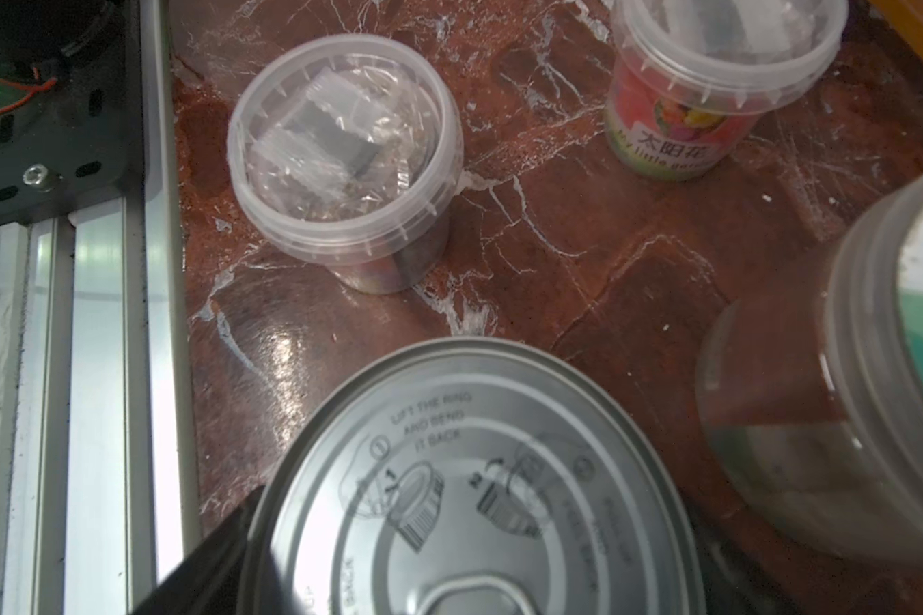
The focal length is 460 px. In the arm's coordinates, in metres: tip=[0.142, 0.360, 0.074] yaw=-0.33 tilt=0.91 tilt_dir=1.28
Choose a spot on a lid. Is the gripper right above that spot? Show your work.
Lid: at (473, 513)
Spot straight below the gripper: (467, 504)
Gap right in the image ≈ 0.002 m
Gap up in the image ≈ 0.000 m
Image right, in the arm's axes = (cos(yaw), sin(yaw)) = (cos(-0.33), sin(-0.33)) = (0.946, -0.324)
Image up, in the arm's axes = (-sin(yaw), cos(yaw)) = (0.324, 0.946)
Move = gap right × image right + gap up × image up = 0.002 × (0.946, -0.324) + 0.000 × (0.324, 0.946) = (0.002, -0.001) m
New position = tip + move = (0.142, 0.360) + (0.002, -0.001) = (0.144, 0.359) m
Length of the move = √(0.002² + (-0.001)²) = 0.002 m
Lined up (within 0.02 m)? 0.002 < 0.02, so yes
